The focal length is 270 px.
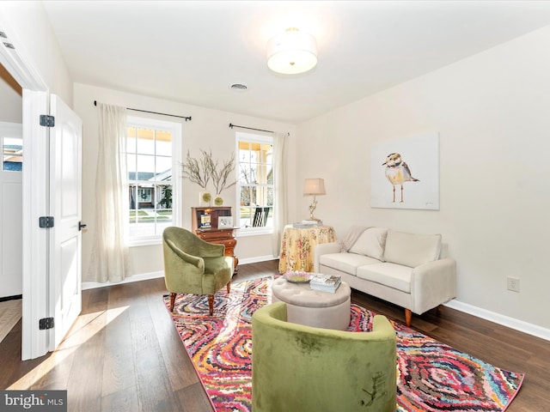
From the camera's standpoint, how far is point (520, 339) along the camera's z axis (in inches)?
92.4

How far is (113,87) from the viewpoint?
11.8 ft

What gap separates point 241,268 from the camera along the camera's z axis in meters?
4.54

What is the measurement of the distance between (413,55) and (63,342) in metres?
4.24

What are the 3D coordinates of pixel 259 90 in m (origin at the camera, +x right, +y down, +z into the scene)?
(-0.21, -1.58, 3.69)

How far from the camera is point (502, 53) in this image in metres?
2.60

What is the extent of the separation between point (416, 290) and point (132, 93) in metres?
4.29

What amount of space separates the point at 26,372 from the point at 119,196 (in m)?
2.22

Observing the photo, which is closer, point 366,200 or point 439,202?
point 439,202

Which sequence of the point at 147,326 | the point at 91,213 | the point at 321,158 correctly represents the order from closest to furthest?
the point at 147,326, the point at 91,213, the point at 321,158

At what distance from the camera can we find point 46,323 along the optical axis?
6.86 ft

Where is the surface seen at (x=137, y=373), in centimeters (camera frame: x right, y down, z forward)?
(-96, 117, 187)

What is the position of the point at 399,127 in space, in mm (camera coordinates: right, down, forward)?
(1631, -1033, 3531)

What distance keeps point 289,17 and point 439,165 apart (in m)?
2.28

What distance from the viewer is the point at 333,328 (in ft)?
7.30

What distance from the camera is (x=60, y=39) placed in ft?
8.23

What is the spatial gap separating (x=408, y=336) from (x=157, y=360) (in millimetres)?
2087

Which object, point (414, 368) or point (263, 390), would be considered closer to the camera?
point (263, 390)

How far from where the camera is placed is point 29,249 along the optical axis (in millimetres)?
1988

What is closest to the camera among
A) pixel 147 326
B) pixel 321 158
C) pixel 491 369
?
pixel 491 369

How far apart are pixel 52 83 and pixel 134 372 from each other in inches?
97.7

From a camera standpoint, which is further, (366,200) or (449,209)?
(366,200)

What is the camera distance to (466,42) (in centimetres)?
257
